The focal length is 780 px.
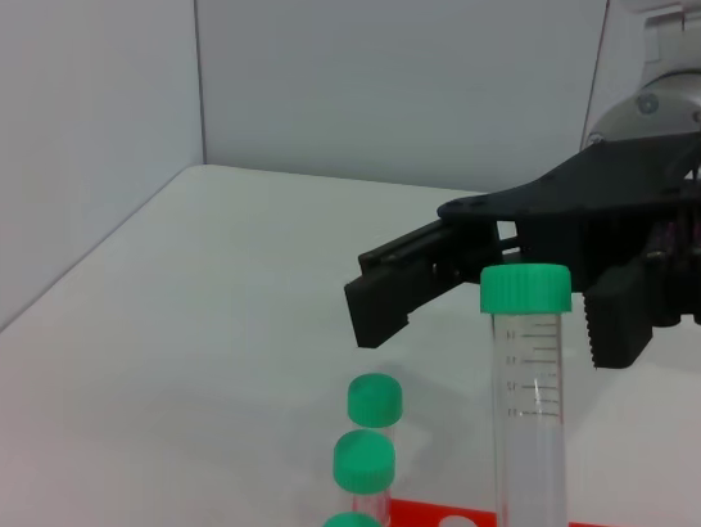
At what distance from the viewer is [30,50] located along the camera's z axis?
1.650ft

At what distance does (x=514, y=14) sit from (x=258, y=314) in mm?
367

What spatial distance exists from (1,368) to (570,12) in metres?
0.542

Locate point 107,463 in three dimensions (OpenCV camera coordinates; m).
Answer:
(-0.128, 0.106, 0.414)

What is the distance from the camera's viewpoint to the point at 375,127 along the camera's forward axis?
77.5 centimetres

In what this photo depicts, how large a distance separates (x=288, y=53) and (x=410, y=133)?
0.141m

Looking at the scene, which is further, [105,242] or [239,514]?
[105,242]

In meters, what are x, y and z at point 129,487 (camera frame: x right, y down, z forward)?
(-0.113, 0.114, 0.400)

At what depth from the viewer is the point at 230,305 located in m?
0.561

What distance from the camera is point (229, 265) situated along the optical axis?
2.016 feet

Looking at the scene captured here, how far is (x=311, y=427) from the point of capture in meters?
0.448

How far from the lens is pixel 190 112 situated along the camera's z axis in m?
0.773

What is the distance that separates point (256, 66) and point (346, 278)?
0.897 feet

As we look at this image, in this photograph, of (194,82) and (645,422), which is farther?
(194,82)

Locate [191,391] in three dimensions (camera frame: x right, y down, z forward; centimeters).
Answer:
(-9.6, 7.7, 47.1)

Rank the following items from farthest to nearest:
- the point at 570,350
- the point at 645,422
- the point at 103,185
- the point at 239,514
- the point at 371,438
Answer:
the point at 103,185
the point at 570,350
the point at 645,422
the point at 239,514
the point at 371,438

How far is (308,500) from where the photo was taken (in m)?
0.398

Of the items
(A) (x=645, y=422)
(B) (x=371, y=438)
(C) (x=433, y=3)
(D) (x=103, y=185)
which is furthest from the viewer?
(C) (x=433, y=3)

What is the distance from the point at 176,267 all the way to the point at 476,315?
233mm

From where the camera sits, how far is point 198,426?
0.444 meters

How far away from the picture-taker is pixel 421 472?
0.421 m

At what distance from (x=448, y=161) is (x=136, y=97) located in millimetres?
304

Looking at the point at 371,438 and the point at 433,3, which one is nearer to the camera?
the point at 371,438
